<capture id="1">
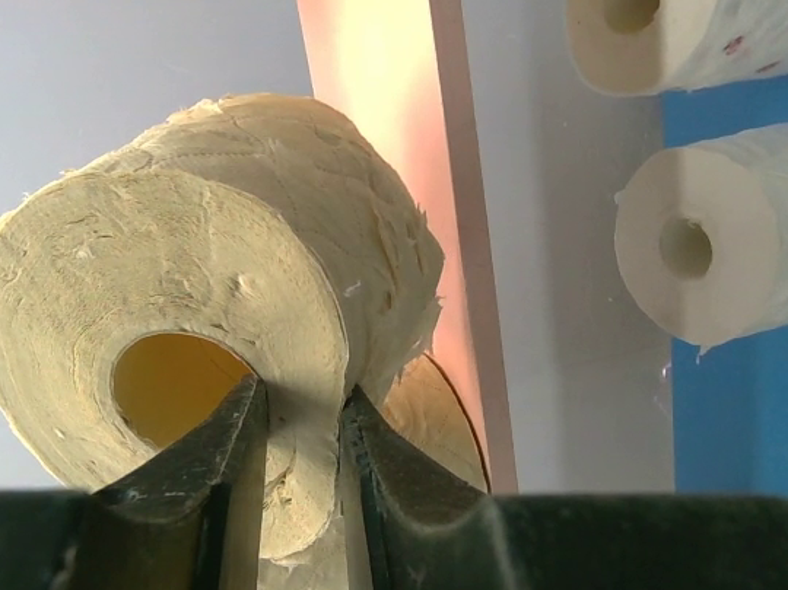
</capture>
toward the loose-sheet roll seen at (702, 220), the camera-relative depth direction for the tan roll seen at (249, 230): farther
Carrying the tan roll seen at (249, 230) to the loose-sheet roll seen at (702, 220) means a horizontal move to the right in the frame.
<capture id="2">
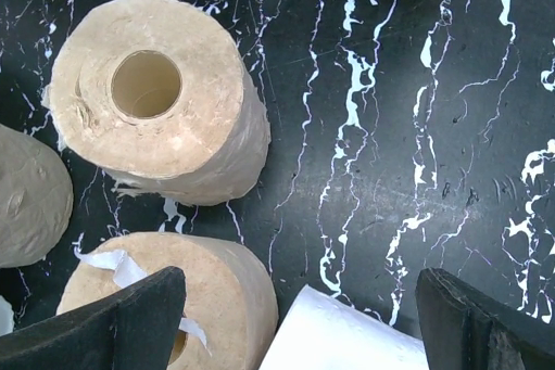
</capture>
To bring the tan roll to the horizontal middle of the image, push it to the right.
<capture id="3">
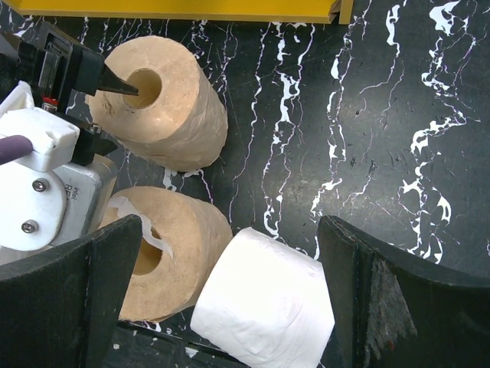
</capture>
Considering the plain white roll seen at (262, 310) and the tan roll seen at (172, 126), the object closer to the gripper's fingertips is the plain white roll.
